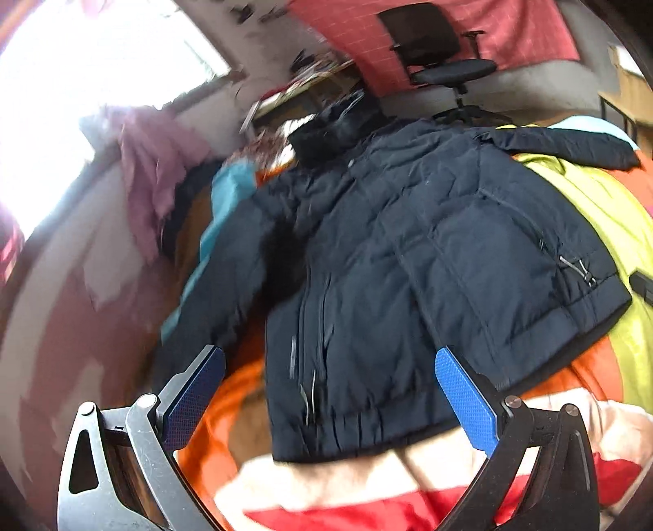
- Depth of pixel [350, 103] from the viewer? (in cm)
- 51.0 cm
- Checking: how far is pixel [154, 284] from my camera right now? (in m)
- 0.651 m
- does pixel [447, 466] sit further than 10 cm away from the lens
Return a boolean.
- true
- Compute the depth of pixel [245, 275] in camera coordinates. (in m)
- 0.407 m
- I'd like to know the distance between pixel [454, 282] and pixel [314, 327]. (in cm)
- 17.9 cm
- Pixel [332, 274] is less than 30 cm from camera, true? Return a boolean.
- false
